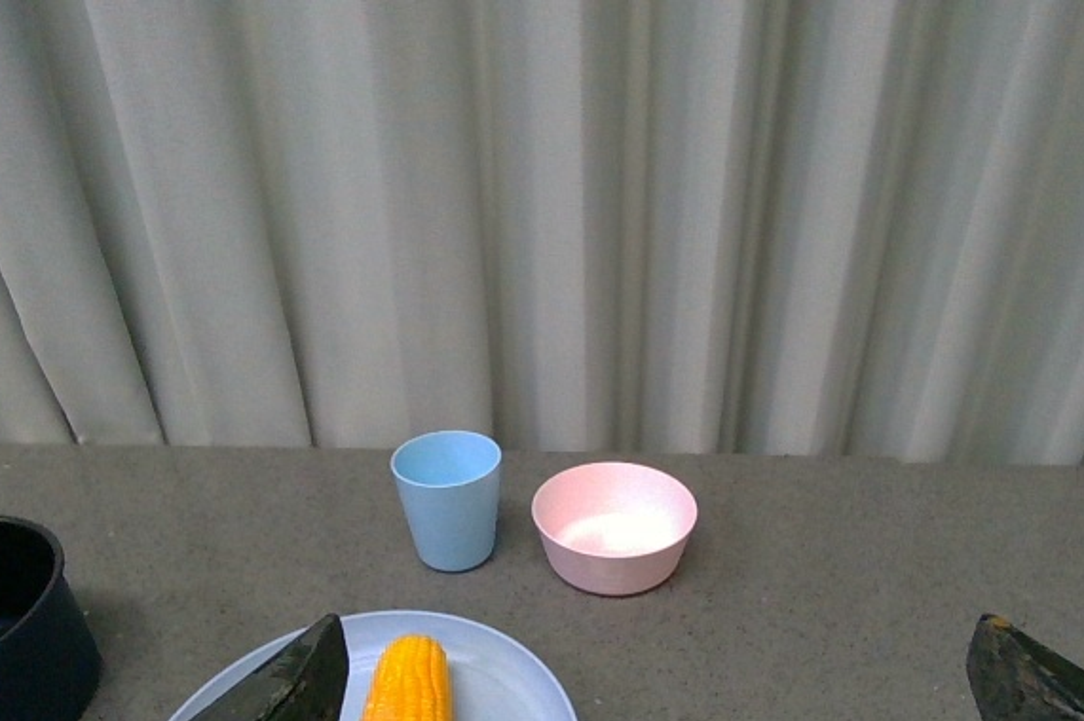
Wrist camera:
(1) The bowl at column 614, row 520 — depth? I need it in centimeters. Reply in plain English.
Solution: Measured from the camera, the bowl at column 614, row 520 is 60.3 cm away.
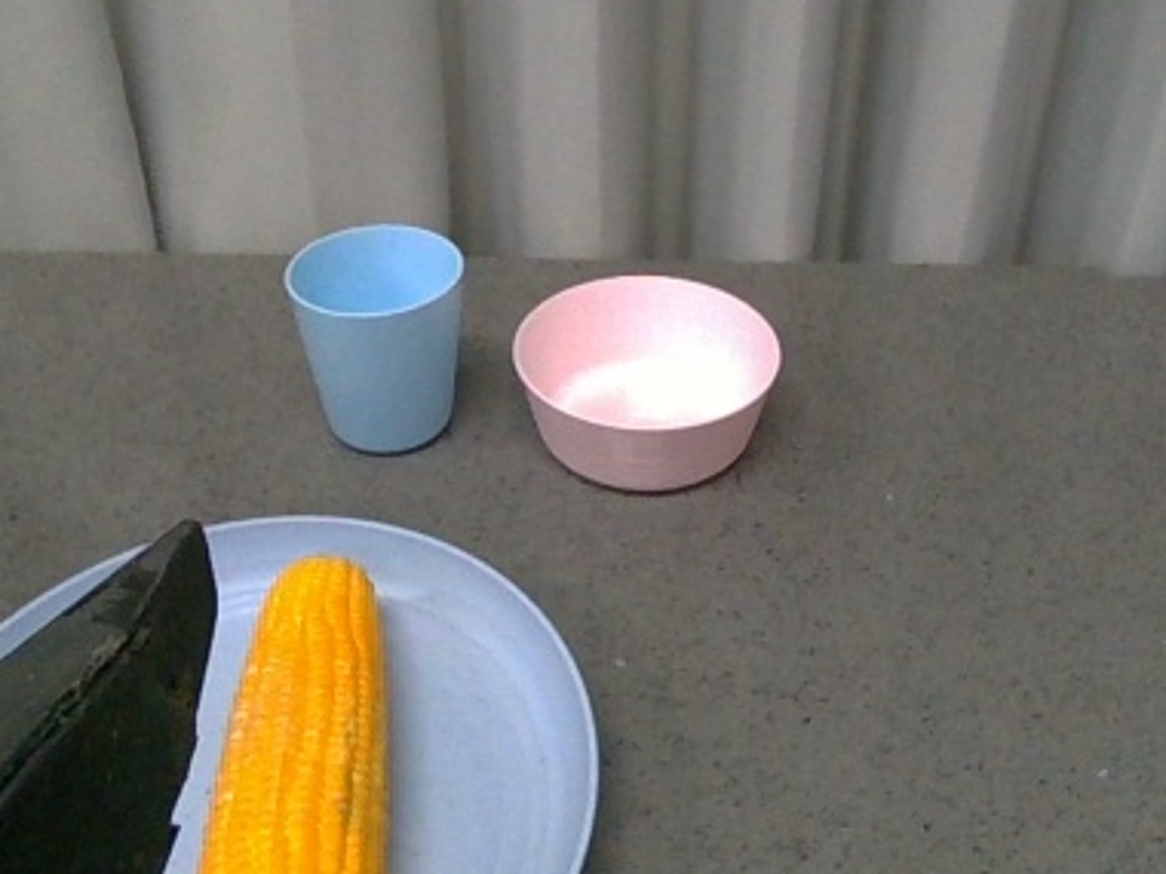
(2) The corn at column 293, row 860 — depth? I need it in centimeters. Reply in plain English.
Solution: Measured from the camera, the corn at column 293, row 860 is 32.5 cm away.
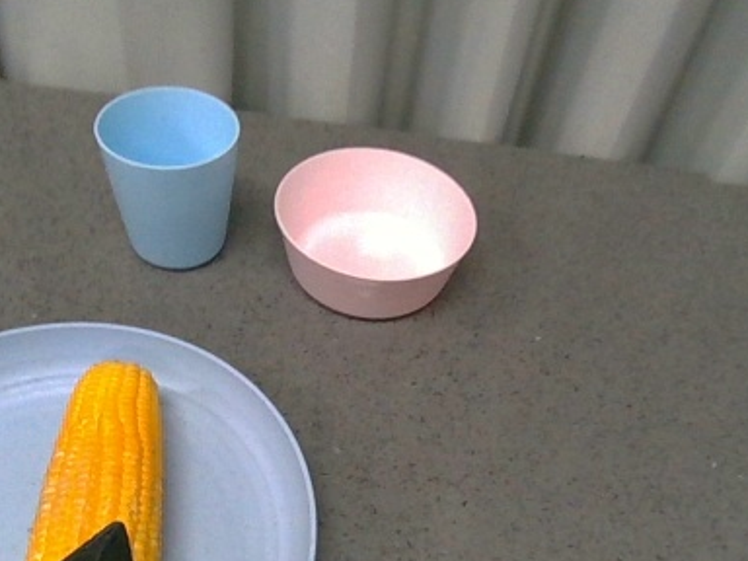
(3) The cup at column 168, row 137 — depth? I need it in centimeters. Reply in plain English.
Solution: Measured from the camera, the cup at column 168, row 137 is 45.6 cm away.
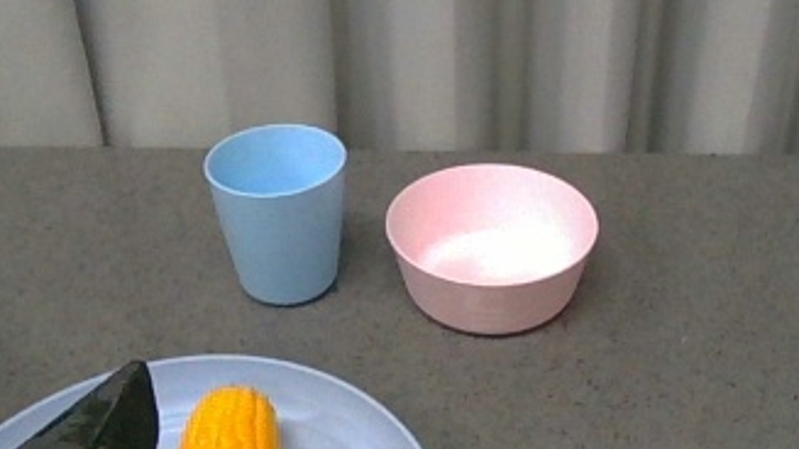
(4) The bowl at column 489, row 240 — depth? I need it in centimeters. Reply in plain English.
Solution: Measured from the camera, the bowl at column 489, row 240 is 60.3 cm away.
